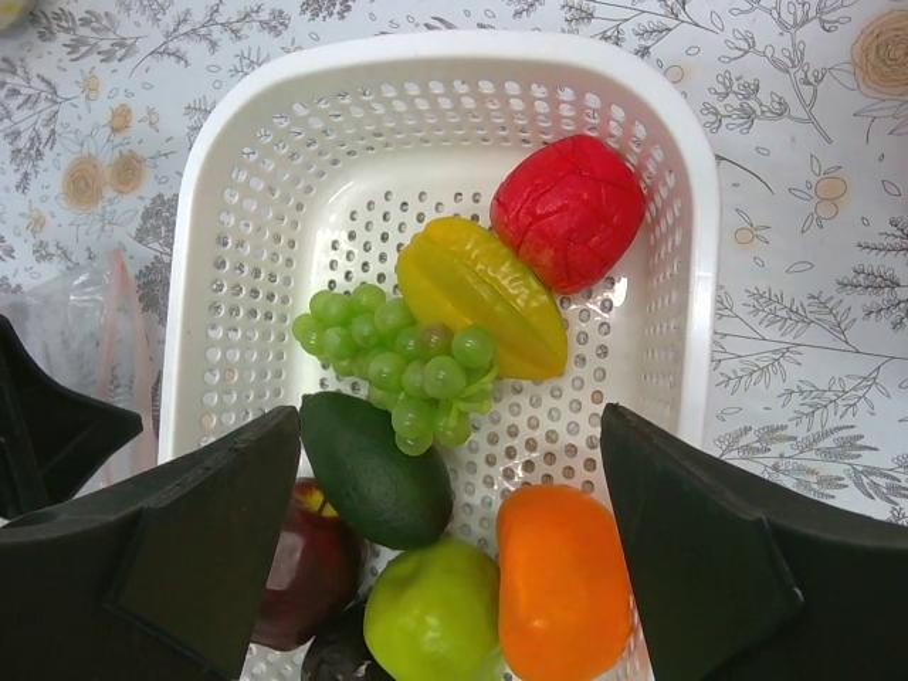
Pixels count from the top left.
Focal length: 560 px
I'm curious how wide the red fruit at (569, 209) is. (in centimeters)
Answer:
About 6.0 centimetres across.
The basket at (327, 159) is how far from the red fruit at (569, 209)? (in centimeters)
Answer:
roughly 15.1 centimetres
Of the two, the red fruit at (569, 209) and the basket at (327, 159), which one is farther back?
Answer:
The basket, it's more distant.
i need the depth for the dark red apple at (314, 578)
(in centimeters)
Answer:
Depth: 27.1 centimetres.
